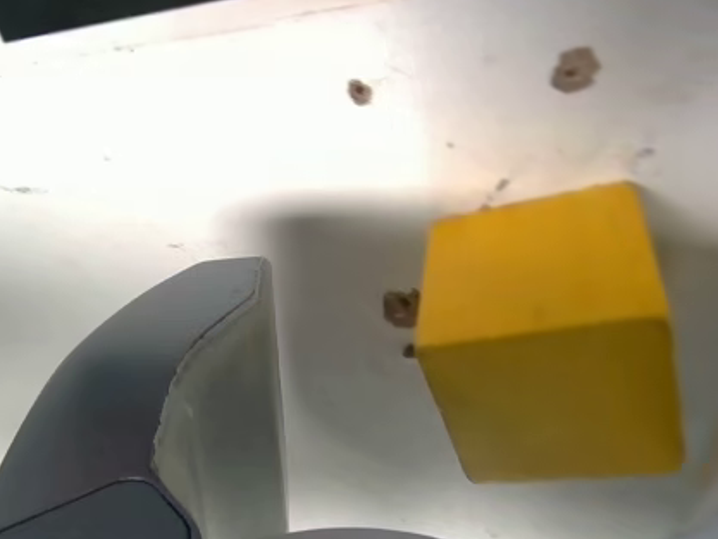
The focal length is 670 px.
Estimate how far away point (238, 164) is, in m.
0.15
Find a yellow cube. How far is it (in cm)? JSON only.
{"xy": [546, 343], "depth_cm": 10.6}
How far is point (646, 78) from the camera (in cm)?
11.6
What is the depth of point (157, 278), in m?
0.18
